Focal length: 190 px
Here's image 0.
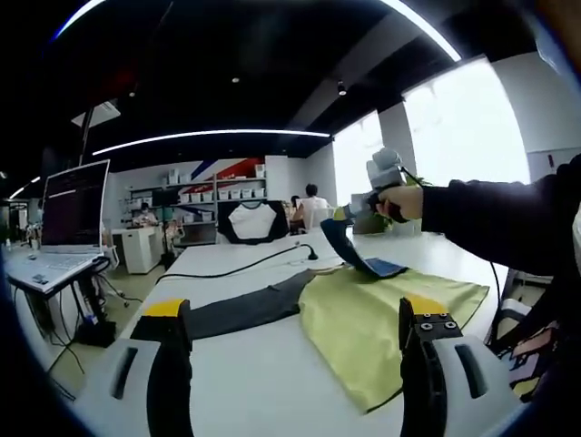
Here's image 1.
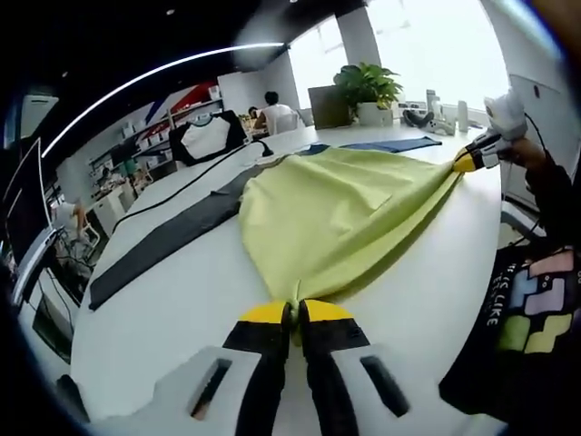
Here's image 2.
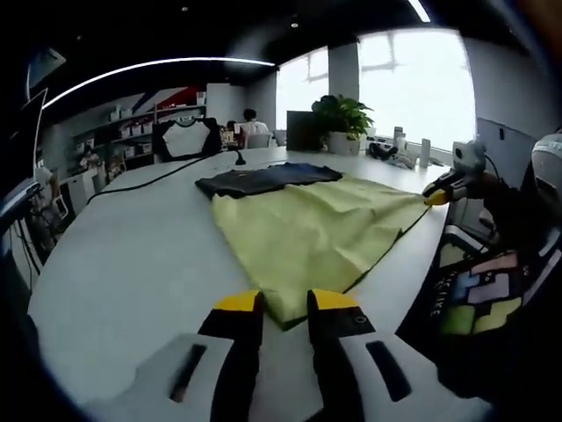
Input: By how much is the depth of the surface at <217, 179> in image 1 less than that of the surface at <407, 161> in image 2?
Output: 0.24 metres
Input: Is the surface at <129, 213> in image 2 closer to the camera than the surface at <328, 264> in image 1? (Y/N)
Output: N
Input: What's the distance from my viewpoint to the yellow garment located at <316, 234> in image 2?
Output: 0.19 metres
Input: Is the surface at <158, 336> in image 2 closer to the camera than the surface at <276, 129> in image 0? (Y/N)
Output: Y
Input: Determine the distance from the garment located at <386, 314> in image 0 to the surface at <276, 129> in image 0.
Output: 4.17 metres
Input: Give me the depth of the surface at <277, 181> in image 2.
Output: 0.37 metres
